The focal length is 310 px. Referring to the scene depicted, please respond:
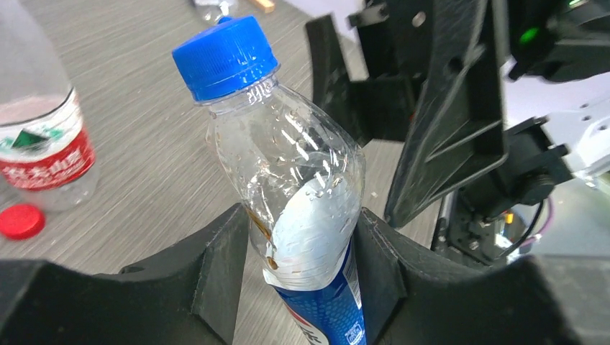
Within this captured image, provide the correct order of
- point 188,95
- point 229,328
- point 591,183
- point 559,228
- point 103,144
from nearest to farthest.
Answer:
point 229,328, point 103,144, point 188,95, point 559,228, point 591,183

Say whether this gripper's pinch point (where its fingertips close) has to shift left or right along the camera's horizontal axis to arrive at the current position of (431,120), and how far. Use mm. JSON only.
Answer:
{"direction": "right", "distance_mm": 64}

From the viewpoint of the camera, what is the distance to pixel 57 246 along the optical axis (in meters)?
0.277

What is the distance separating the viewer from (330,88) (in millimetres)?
213

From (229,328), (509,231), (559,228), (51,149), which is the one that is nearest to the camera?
(229,328)

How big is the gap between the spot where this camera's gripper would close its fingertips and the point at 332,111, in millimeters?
94

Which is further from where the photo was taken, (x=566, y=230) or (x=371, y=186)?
(x=566, y=230)

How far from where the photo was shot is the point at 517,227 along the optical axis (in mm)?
490

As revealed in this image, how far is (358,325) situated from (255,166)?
3.52 inches

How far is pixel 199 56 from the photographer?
0.089 m

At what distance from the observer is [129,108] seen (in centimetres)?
38.8

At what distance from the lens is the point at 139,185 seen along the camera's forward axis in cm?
33.5

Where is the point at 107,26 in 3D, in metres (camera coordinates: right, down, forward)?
(-0.295, -0.219, 0.460)

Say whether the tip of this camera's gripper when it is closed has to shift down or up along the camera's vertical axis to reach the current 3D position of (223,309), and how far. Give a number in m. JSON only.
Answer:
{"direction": "down", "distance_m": 0.027}

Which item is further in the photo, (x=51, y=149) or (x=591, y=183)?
(x=591, y=183)

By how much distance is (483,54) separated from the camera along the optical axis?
0.150 meters

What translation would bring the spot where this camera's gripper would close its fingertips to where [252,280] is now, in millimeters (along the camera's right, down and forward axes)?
(-51, 91, 166)

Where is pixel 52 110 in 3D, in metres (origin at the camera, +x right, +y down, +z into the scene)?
(-0.174, -0.043, 0.212)

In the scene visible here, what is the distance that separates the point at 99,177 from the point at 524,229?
59.8 centimetres

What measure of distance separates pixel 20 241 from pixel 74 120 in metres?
0.128

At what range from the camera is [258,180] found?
10.2 centimetres

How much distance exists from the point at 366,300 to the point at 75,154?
0.856 feet

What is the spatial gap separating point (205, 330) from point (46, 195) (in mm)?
267

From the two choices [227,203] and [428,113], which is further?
[227,203]

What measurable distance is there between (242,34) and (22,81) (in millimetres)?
180

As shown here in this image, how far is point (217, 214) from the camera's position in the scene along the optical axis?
34.5 cm

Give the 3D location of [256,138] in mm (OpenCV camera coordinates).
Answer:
(-16, -11, 100)
